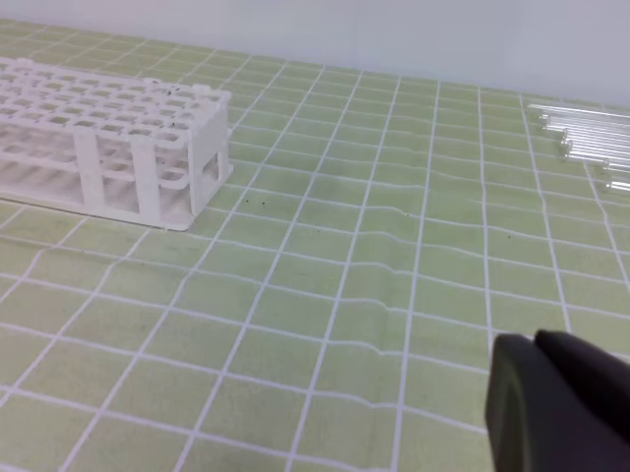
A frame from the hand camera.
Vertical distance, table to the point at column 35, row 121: 6 cm
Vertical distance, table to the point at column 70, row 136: 6 cm
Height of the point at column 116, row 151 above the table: 5 cm
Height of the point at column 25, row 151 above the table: 4 cm
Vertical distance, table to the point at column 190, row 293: 0 cm
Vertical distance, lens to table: 23 cm
